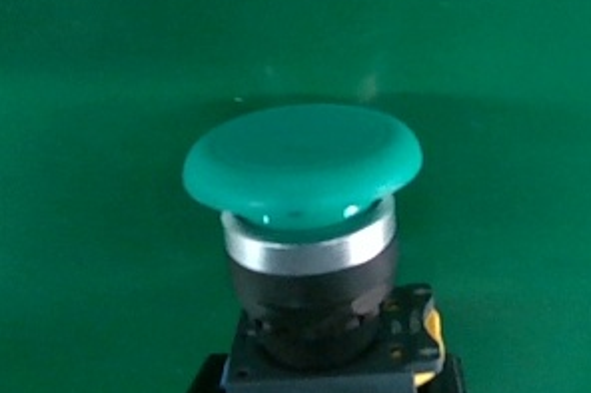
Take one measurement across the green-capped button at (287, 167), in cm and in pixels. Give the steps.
True size ~ 4.0 cm
Endpoints: (184, 167), (420, 167)
Size in the image = 420 - 184 = 236 px
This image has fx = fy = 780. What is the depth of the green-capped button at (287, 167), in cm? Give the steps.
Distance from the camera = focal length * true size / size in the image = 780 * 4.0 / 236 = 13.2 cm
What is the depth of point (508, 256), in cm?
16.7
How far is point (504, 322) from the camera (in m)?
0.173
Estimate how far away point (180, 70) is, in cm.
15.3
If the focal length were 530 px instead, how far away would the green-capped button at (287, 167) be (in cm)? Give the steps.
Distance from the camera = focal length * true size / size in the image = 530 * 4.0 / 236 = 9.0 cm
